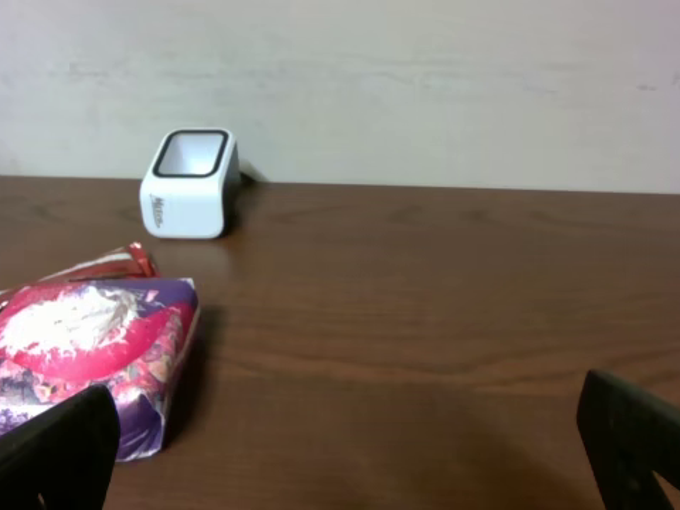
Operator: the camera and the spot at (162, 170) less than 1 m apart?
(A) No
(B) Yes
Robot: B
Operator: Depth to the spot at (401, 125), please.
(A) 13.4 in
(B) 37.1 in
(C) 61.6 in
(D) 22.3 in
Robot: D
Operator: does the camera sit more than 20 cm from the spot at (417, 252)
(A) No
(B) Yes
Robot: B
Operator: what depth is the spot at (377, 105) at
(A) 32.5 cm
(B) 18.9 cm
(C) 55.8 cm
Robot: C
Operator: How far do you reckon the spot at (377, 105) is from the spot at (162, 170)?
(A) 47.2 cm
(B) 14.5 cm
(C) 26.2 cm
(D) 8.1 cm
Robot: C
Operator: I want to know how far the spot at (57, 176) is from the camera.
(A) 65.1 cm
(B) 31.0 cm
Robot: A
